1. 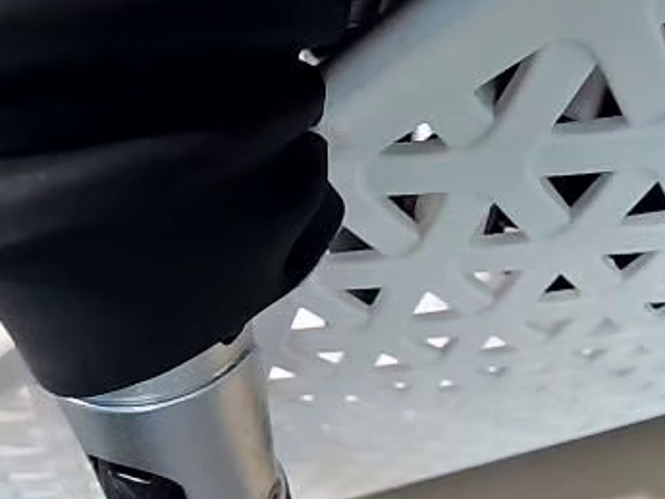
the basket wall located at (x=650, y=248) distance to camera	9.0 cm
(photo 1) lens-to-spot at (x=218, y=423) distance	7.0 cm
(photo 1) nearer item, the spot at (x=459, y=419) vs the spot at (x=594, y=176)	the spot at (x=594, y=176)
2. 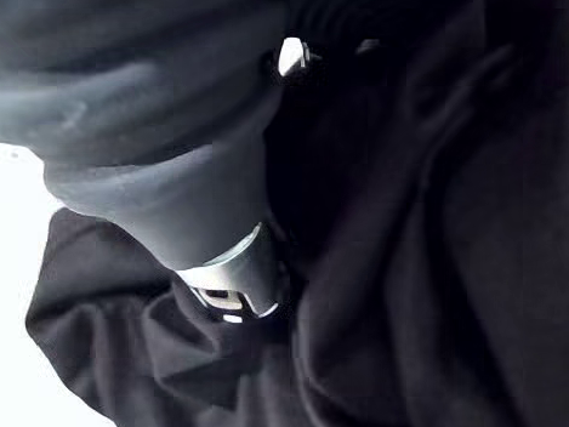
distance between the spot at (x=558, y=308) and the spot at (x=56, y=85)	9.0 cm
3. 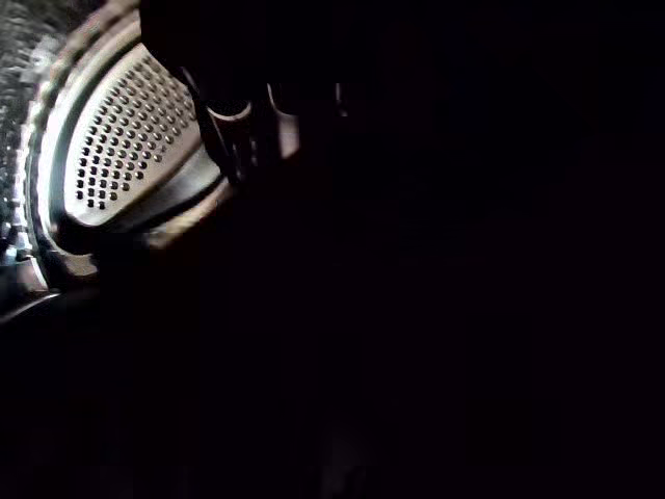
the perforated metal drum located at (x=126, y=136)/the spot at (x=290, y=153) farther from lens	the perforated metal drum located at (x=126, y=136)
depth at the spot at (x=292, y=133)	9.2 cm
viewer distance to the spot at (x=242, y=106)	9.3 cm
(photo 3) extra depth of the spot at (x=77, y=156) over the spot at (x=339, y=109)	30.9 cm
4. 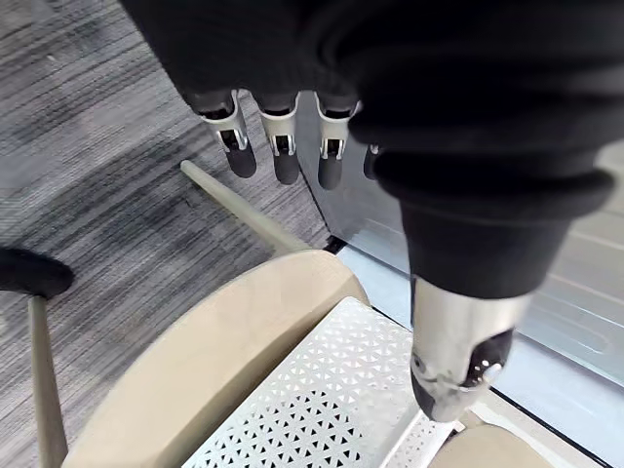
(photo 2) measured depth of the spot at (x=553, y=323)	6.9 cm
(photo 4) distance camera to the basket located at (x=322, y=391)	26.3 cm
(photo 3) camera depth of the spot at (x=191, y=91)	9.6 cm
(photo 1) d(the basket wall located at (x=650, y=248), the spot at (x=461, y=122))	4.3 cm
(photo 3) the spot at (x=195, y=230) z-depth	10.7 cm
